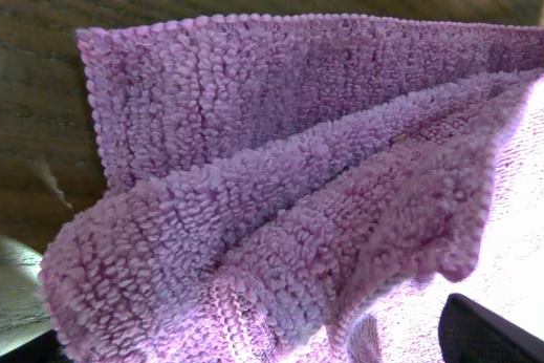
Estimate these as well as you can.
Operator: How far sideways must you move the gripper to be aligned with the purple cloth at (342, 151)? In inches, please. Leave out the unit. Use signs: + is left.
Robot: -0.6
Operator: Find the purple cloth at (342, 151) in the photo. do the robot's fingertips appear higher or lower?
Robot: lower
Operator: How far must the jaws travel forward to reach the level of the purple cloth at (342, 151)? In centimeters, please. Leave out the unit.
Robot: 1.5
